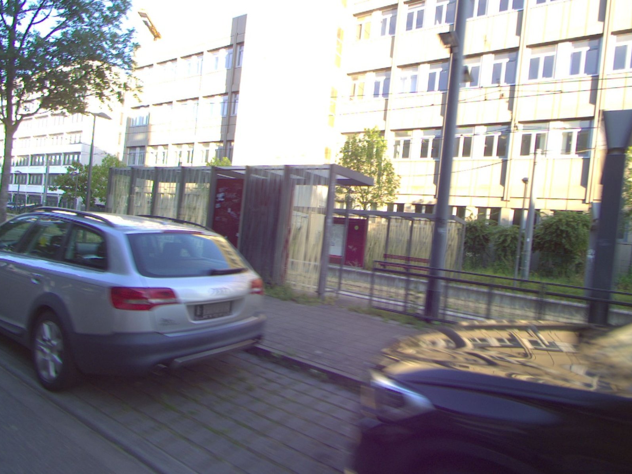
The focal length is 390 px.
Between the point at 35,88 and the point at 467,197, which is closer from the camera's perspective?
the point at 35,88

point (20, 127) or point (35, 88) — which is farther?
point (20, 127)

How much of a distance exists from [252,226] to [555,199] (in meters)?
20.7

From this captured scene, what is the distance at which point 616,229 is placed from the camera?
5263 mm

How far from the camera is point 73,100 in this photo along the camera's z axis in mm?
6955

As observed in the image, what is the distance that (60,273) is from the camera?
3.40 m

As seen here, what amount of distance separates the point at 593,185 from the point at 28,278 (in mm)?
25736

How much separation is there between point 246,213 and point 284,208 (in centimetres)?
116

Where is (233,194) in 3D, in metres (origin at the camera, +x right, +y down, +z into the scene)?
(-2.02, -0.99, 9.74)

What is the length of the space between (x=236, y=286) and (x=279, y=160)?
2848 cm

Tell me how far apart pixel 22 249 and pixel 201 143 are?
3968 centimetres

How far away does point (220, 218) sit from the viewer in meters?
9.99

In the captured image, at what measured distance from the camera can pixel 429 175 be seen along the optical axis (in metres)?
27.2

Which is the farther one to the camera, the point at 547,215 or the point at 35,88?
the point at 547,215

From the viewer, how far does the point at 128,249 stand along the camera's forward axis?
333 cm

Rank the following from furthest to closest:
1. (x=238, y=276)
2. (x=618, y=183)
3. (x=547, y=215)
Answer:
(x=547, y=215)
(x=618, y=183)
(x=238, y=276)

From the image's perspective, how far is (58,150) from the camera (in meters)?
65.1

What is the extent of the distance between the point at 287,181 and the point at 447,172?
137 inches

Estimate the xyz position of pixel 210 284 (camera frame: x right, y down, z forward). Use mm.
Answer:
(-918, 399, 3447)

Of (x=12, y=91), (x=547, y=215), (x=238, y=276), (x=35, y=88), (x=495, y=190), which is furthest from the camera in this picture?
(x=495, y=190)

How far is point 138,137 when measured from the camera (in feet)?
158

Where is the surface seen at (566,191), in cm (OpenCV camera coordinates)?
(1472, -256, 2218)

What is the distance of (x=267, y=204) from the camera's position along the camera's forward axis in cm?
909
